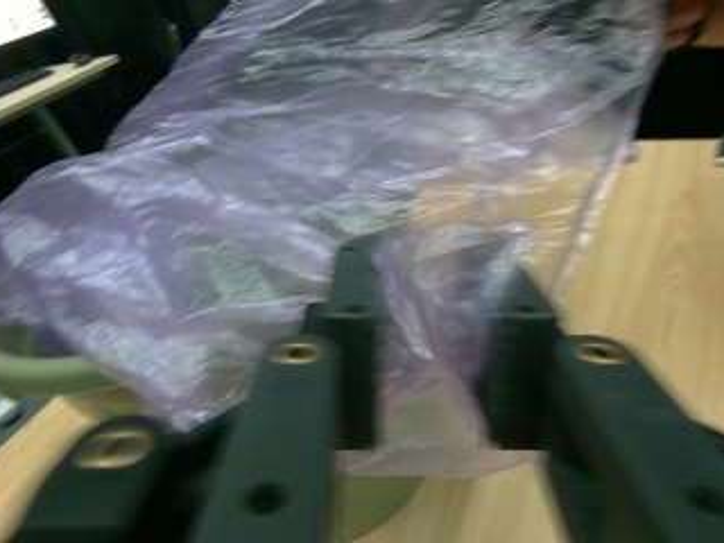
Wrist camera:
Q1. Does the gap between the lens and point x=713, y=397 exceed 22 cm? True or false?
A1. True.

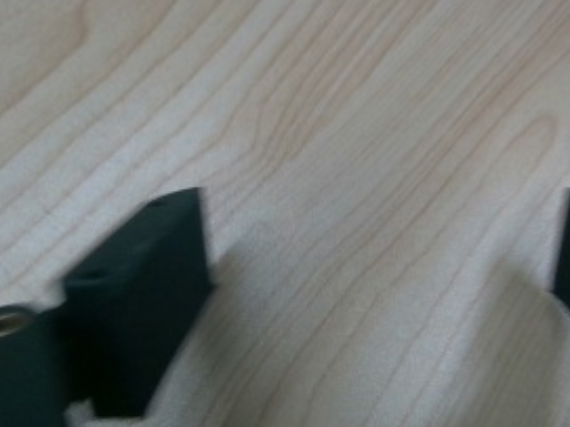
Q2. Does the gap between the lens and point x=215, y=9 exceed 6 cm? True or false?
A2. True.

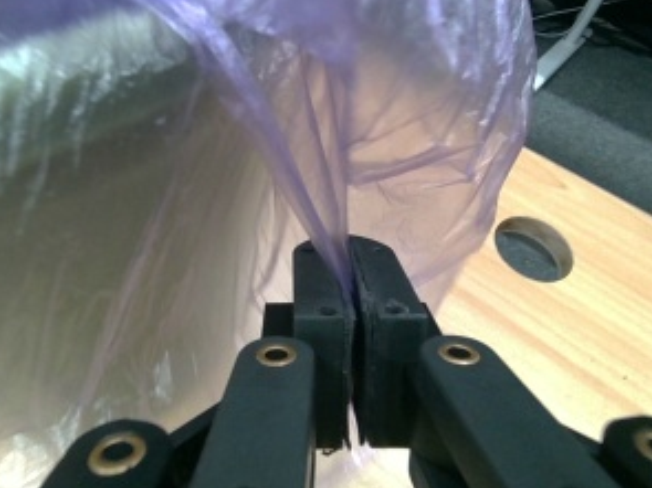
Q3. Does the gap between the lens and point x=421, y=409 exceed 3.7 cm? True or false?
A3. True.

